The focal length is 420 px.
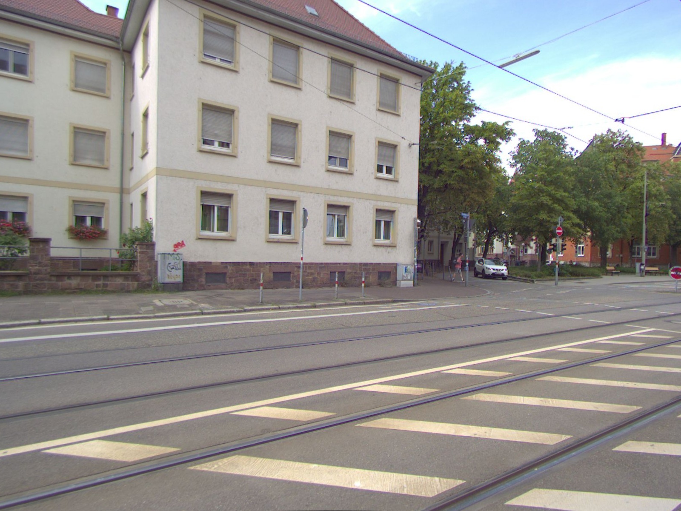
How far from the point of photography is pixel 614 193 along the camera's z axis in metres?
41.5

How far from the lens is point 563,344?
731 centimetres

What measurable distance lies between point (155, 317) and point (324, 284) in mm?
8915

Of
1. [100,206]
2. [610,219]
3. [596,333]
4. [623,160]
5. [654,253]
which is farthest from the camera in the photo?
[654,253]

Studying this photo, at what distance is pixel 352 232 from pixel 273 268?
13.6ft

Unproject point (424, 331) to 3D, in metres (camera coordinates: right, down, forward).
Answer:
(1.62, 1.41, 8.11)

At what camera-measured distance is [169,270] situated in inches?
550

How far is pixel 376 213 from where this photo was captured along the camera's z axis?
19.7 meters

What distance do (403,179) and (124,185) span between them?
13.0 metres

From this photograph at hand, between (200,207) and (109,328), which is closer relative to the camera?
(109,328)

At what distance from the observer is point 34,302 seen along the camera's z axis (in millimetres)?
10304

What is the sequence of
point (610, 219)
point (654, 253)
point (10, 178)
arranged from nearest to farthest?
point (10, 178)
point (610, 219)
point (654, 253)

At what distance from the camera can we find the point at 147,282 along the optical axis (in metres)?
13.9

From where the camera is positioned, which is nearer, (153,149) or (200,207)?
(153,149)

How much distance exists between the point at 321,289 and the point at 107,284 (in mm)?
7203

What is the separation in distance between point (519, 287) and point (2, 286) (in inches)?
821

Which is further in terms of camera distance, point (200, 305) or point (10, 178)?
point (10, 178)

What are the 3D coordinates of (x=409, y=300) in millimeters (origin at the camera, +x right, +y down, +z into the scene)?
(2303, 1447, 14059)

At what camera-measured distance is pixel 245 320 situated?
346 inches

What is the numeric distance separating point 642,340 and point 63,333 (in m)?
10.4

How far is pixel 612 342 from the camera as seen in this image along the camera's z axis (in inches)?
304

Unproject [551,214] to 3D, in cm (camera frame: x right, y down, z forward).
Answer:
(1707, -316, 3424)

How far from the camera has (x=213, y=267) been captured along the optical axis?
1522 cm
